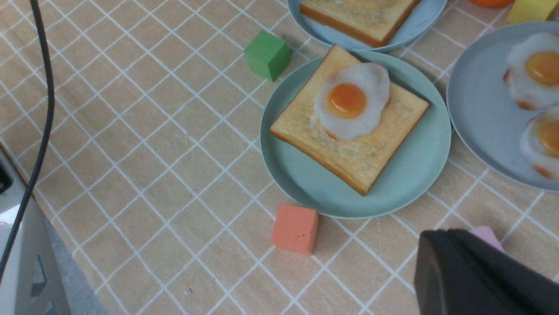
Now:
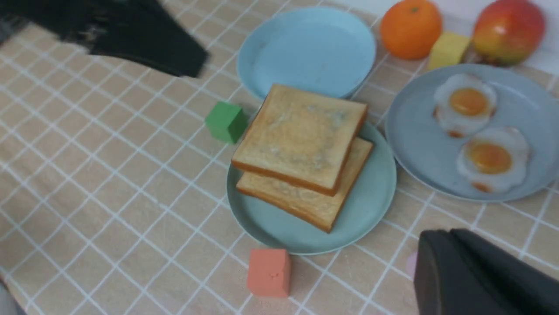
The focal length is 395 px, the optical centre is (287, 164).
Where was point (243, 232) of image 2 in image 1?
[272, 181]
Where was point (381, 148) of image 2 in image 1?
[437, 110]
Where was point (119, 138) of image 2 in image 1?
[151, 57]
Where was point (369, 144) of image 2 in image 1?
[425, 104]
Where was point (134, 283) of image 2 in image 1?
[157, 215]
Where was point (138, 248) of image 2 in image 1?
[164, 179]
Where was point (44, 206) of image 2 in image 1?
[71, 120]
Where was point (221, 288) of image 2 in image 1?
[244, 234]
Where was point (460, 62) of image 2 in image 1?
[547, 18]
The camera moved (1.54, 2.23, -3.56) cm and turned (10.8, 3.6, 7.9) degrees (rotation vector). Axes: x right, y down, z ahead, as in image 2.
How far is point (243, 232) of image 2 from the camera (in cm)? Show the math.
In image 1: (272, 181)
Lens distortion: small
Corrected for the turn = (272, 181) rotated by (-10.8, -3.6, -7.9) degrees = (254, 261)
Shift in y = 261 - 232 = 29 px
Pixels from centre = 261 - 164 = 97 px
Depth = (focal length * move down - pixels from centre * move ahead) / shift = (395 * 2.23 - 97 * (-3.56)) / 29 = (880.85 - (-345.32)) / 29 = 1226.17 / 29 = 42.3 cm
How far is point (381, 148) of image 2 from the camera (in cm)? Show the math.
In image 1: (437, 110)
Lens distortion: small
Corrected for the turn = (437, 110) rotated by (-10.8, -3.6, -7.9) degrees = (404, 167)
Shift in x = 404 - 381 = 23 px
Pixels from centre = 404 - 287 = 117 px
Depth = (focal length * move right - pixels from centre * move ahead) / shift = (395 * 1.54 - 117 * (-3.56)) / 23 = (608.3 - (-416.52)) / 23 = 1024.82 / 23 = 44.6 cm
